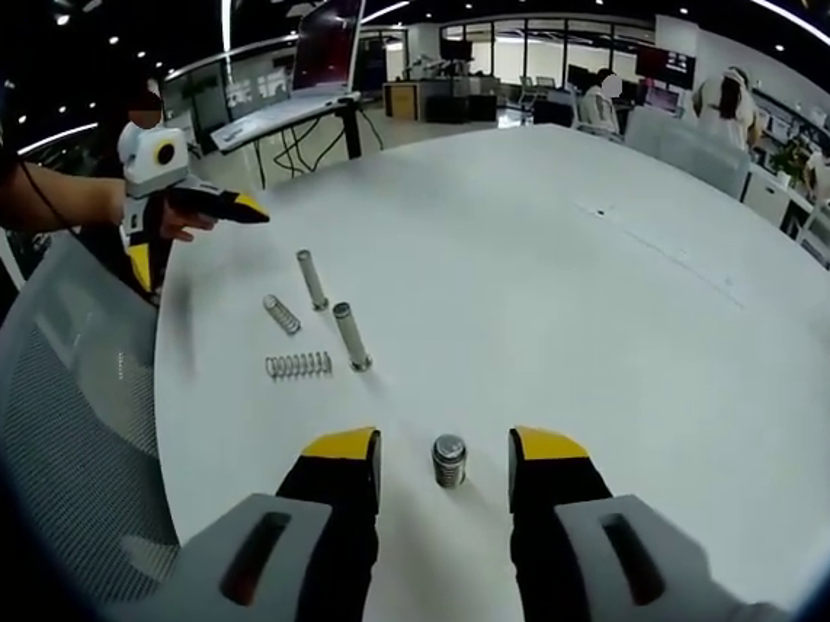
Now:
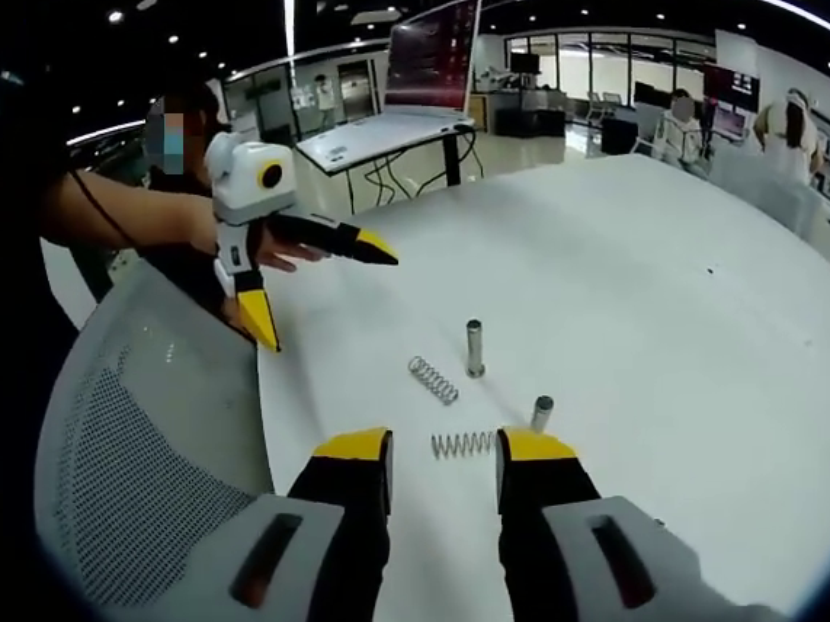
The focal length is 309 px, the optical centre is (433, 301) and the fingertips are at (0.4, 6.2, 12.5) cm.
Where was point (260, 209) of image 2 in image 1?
[158, 184]
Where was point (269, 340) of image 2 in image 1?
[148, 282]
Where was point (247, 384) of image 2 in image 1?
[150, 343]
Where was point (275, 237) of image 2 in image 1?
[176, 210]
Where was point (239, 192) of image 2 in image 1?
[140, 170]
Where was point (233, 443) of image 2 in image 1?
[137, 399]
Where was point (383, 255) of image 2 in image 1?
[256, 214]
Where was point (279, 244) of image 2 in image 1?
[180, 217]
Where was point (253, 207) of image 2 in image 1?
[152, 181]
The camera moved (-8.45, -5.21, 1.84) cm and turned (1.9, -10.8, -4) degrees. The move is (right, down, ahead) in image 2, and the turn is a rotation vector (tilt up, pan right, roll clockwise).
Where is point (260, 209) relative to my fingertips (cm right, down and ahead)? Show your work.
Same point in image 1: (158, 184)
Lens distortion: too large to triangulate
Depth ~ 22.4 cm
Right of the camera ~ -14.6 cm
Down from the camera ~ -7.7 cm
Offset = (right, down, depth) - fingertips = (-14.6, -7.7, 22.4) - (0.4, 6.2, 12.5) = (-15.0, -13.9, 9.9) cm
Is that point where the fingertips would close? no
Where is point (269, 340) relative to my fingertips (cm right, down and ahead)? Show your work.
Same point in image 1: (148, 282)
Lens distortion: too large to triangulate
Depth ~ 19.7 cm
Right of the camera ~ -11.7 cm
Down from the camera ~ 2.8 cm
Offset = (right, down, depth) - fingertips = (-11.7, 2.8, 19.7) - (0.4, 6.2, 12.5) = (-12.1, -3.4, 7.2) cm
Is that point where the fingertips would close? no
